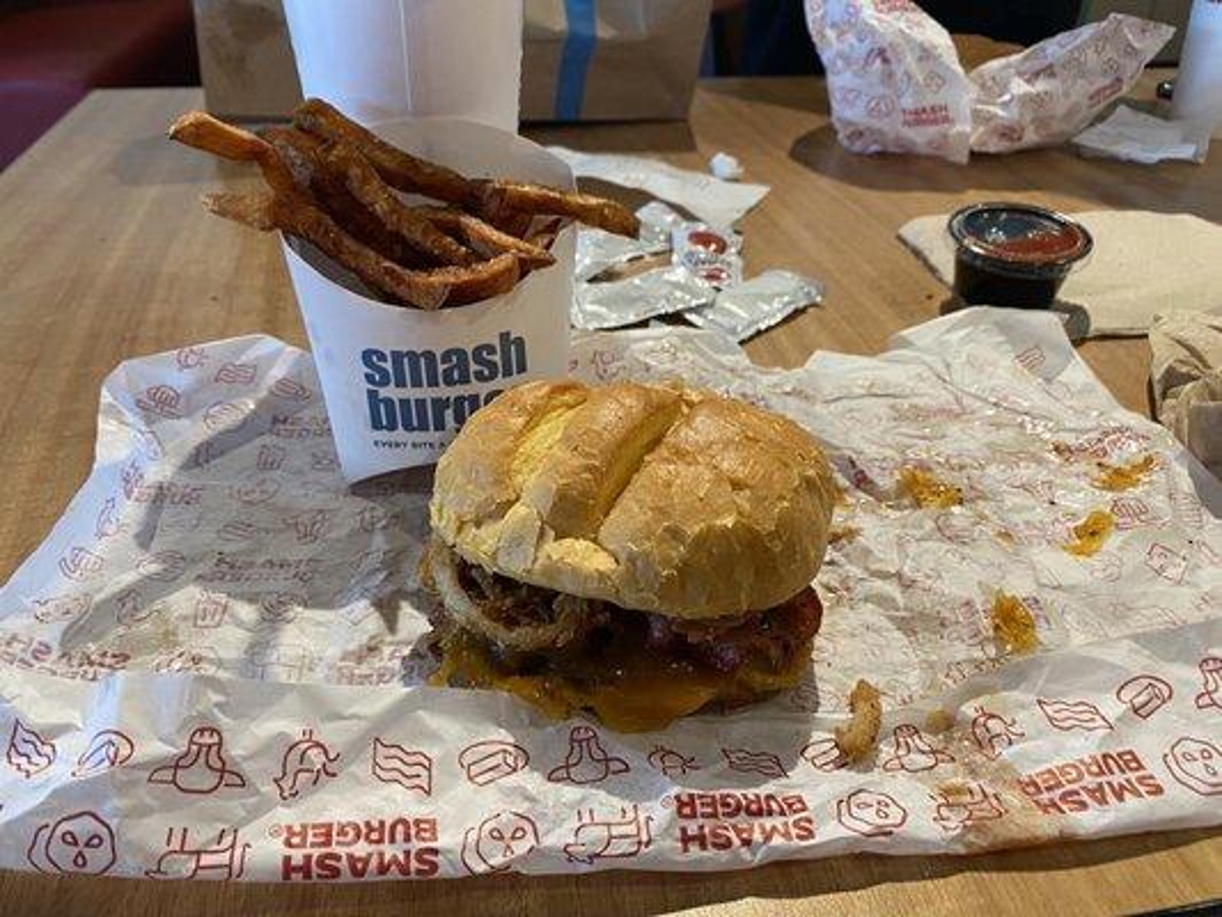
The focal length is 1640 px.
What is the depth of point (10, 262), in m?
0.664
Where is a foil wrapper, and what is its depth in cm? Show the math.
Location: (638, 299)
Opposite edges: (574, 310), (707, 285)
Apparent size = √((707 - 574)² + (310 - 285)²) = 135 px
True size ≈ 5.4 cm
Distance = focal length · true size / apparent size = 1640 · 5.4 / 135 = 65.6 cm
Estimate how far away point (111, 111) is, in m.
0.839
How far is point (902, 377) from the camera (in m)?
0.596
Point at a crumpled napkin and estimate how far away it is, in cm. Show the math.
Location: (1191, 381)
Opposite edges: (1179, 312), (1213, 475)
Apparent size = √((1213 - 1179)² + (475 - 312)²) = 167 px
True size ≈ 5.9 cm
Distance = focal length · true size / apparent size = 1640 · 5.9 / 167 = 57.9 cm
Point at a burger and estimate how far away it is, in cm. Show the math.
Location: (624, 551)
Opposite edges: (427, 555), (826, 542)
Apparent size = √((826 - 427)² + (555 - 542)²) = 399 px
True size ≈ 11.0 cm
Distance = focal length · true size / apparent size = 1640 · 11.0 / 399 = 45.2 cm
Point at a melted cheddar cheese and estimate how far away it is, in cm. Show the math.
Location: (617, 682)
Opposite edges: (434, 677), (792, 686)
Apparent size = √((792 - 434)² + (686 - 677)²) = 358 px
True size ≈ 9.8 cm
Distance = focal length · true size / apparent size = 1640 · 9.8 / 358 = 44.9 cm
